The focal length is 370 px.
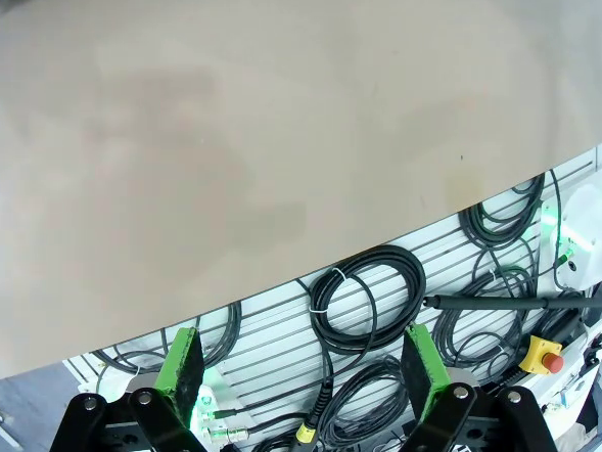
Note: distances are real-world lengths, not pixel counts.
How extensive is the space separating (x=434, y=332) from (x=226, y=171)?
48.9 cm

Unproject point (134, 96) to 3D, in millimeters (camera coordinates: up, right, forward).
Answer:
(94, -119, 236)

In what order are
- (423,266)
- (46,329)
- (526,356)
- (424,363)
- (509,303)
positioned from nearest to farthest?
(424,363), (46,329), (423,266), (509,303), (526,356)

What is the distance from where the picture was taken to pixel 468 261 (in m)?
0.55

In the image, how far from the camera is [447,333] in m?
0.60

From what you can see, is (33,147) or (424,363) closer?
(424,363)

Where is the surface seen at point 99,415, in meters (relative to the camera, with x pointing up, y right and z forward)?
(-0.054, -0.057, 0.084)

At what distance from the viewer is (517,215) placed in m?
0.54

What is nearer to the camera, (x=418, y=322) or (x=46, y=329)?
(x=46, y=329)

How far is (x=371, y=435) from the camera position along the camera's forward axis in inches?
25.16

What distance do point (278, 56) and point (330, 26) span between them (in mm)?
46

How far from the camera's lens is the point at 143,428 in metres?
0.08

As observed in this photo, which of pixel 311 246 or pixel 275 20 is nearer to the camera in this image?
pixel 275 20

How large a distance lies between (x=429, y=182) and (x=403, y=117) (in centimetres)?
6.6

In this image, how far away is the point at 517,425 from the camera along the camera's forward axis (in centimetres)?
7.8

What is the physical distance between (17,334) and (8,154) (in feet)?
0.61

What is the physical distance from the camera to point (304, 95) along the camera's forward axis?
264 millimetres

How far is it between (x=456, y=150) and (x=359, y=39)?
0.433ft

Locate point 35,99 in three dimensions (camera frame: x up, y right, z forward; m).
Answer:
(0.097, -0.199, 0.216)

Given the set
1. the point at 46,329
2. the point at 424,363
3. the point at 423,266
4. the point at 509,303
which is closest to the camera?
the point at 424,363

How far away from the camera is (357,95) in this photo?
272 mm

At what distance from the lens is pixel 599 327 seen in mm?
687

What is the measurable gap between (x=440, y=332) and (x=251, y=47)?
0.55 meters
